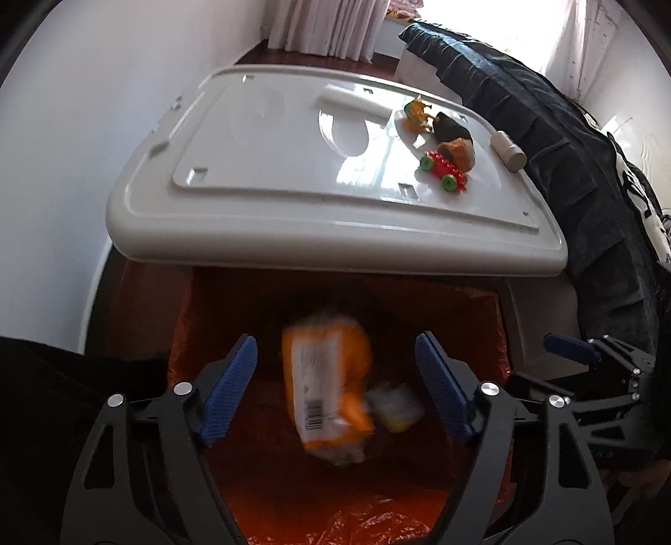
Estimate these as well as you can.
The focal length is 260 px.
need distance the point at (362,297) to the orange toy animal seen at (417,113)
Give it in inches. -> approximately 11.8 inches
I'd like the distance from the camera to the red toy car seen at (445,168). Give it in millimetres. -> approximately 281 millimetres
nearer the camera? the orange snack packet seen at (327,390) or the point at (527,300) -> the orange snack packet seen at (327,390)
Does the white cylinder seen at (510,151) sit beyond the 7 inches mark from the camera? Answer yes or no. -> yes
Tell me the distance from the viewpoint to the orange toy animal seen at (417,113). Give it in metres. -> approximately 0.339 metres
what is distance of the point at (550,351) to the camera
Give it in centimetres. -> approximately 16.2 centimetres
